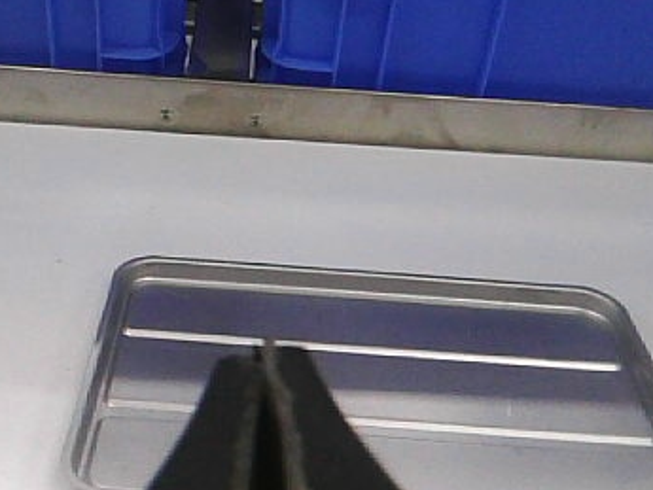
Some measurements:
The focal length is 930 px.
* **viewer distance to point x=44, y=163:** 0.525 m.
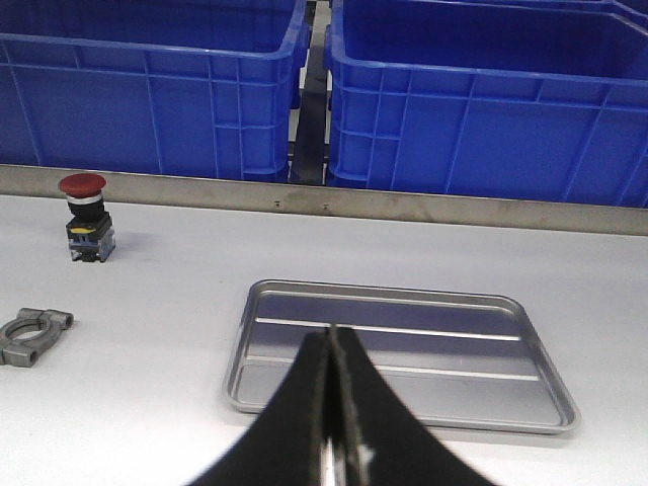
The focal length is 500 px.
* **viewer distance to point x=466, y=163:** 0.562 m.
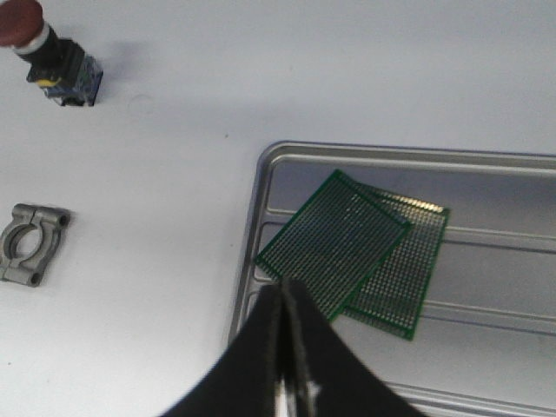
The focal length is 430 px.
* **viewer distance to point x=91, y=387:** 0.258 m.
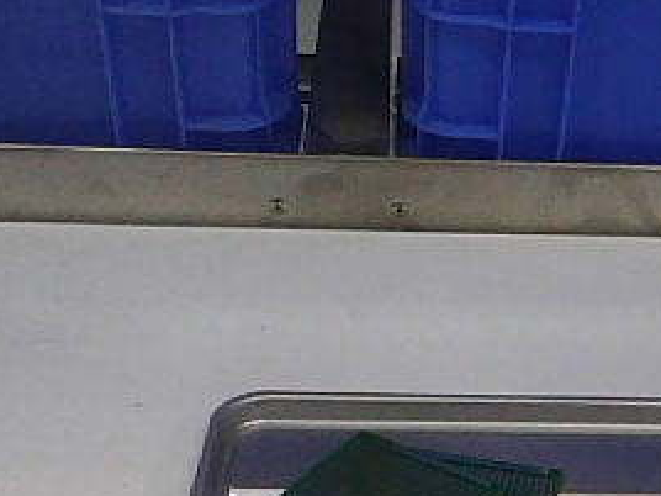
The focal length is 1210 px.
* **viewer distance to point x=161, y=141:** 0.584 m.
